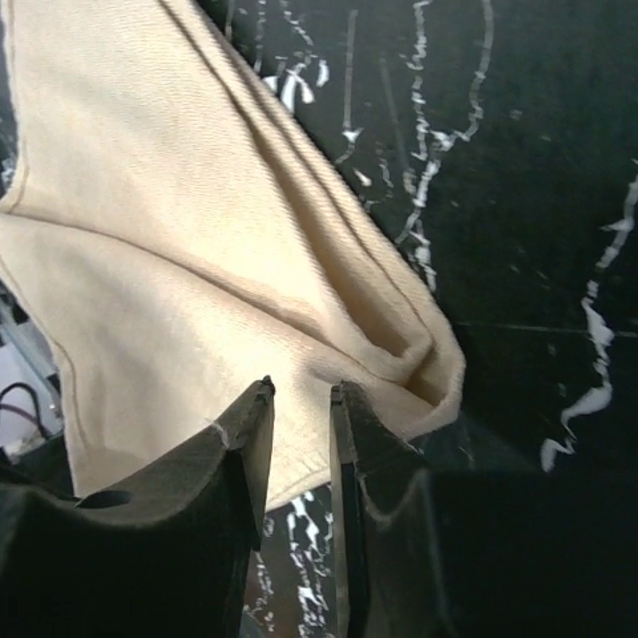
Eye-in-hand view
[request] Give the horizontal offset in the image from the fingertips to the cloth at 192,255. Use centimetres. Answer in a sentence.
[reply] Seen from the wrist camera, the cloth at 192,255 is offset from the fingertips by 4.3 cm left.
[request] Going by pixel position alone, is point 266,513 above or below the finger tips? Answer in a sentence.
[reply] In the frame, point 266,513 is below the finger tips.
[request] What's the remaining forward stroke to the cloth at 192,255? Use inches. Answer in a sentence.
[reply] Projected onto the approach axis, the distance from the fingertips to the cloth at 192,255 comes to 3.1 in.
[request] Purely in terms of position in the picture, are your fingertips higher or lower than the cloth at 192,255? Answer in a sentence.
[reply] In the picture, the fingertips appear lower than the cloth at 192,255.
